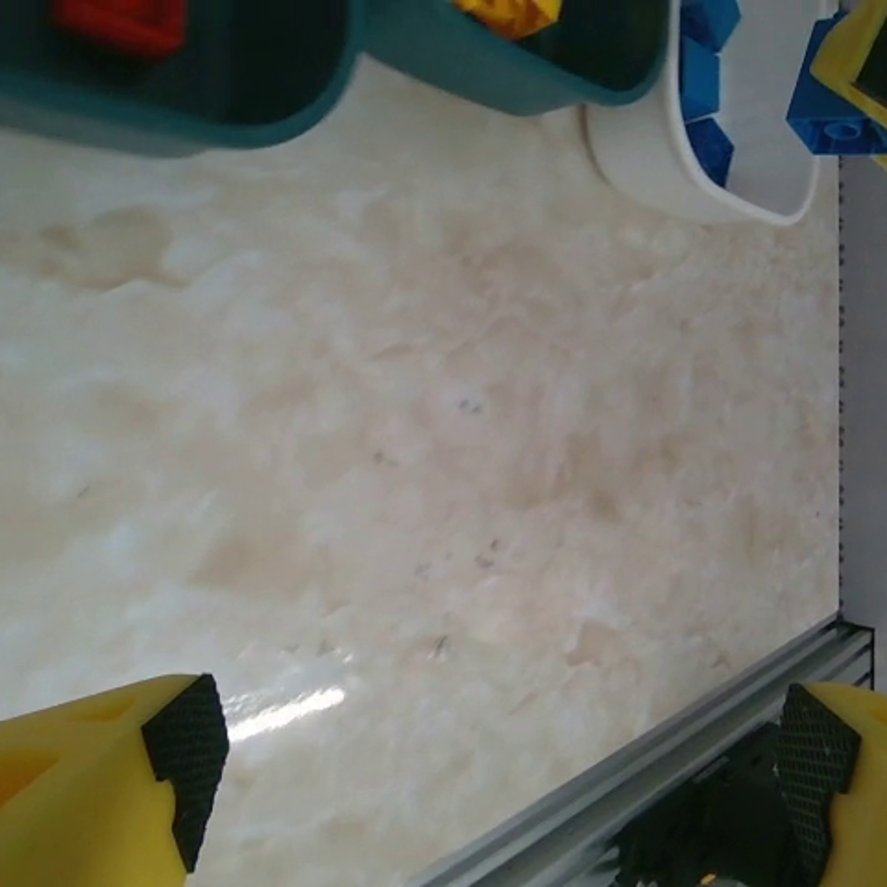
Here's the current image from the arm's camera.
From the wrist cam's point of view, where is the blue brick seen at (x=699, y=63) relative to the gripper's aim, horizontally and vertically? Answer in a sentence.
You'd go 4.3in to the right and 3.5in up.
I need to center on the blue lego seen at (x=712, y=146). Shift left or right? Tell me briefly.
My answer: right.
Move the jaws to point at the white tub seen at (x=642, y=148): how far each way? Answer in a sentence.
Slide 2.7in to the right and 1.9in up.
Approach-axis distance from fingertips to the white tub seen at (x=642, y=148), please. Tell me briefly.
12.7in forward.
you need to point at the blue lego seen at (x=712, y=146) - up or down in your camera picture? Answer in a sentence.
That's a move up.
